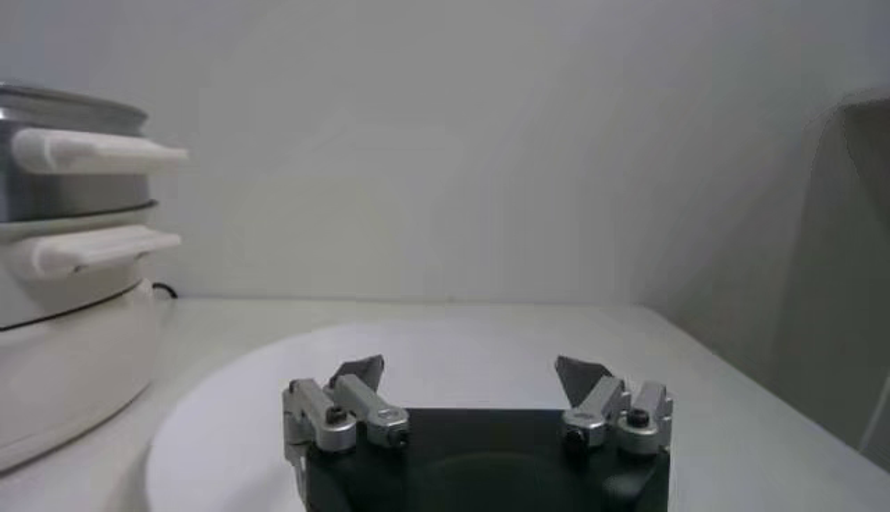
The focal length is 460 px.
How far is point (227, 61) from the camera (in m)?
0.57
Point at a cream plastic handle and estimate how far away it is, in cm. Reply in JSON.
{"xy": [53, 152], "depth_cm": 24.3}
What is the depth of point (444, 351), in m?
0.46
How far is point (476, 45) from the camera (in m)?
0.56
